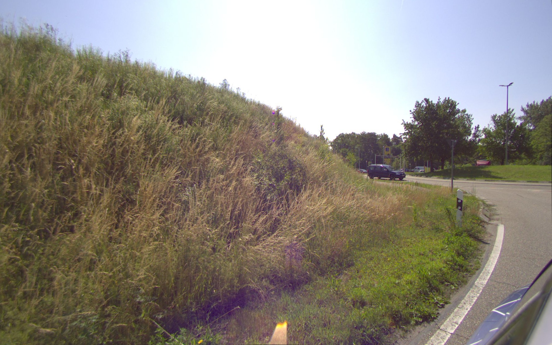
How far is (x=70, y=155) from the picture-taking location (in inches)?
202

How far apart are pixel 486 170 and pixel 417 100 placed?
12114 mm

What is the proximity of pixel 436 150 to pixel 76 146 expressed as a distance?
39067 mm

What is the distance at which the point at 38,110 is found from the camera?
226 inches

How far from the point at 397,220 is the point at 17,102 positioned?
9.70m

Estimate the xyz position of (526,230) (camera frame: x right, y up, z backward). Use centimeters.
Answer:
(628, -146, -705)

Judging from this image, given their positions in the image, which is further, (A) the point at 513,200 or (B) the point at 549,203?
(A) the point at 513,200

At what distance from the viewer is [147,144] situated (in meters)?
6.25

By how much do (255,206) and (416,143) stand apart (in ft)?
127

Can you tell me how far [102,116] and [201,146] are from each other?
7.84ft

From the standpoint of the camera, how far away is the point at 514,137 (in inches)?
1652

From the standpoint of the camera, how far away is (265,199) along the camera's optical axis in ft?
20.2

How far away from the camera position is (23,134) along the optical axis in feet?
15.6

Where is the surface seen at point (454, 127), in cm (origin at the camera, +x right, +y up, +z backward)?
(2312, 511, -3615)

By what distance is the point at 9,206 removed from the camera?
4.04 metres

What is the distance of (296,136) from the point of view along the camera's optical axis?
1405 centimetres

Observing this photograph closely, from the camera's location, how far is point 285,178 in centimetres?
745

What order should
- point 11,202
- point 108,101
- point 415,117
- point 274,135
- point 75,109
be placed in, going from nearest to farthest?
point 11,202
point 75,109
point 108,101
point 274,135
point 415,117

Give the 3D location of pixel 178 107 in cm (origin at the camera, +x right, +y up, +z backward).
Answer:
(-279, 175, -848)

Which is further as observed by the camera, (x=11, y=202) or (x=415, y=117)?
(x=415, y=117)

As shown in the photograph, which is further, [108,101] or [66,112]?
[108,101]

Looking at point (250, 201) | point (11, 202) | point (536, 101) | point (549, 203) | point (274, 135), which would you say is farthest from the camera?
point (536, 101)

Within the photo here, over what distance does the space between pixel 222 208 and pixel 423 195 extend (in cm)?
981
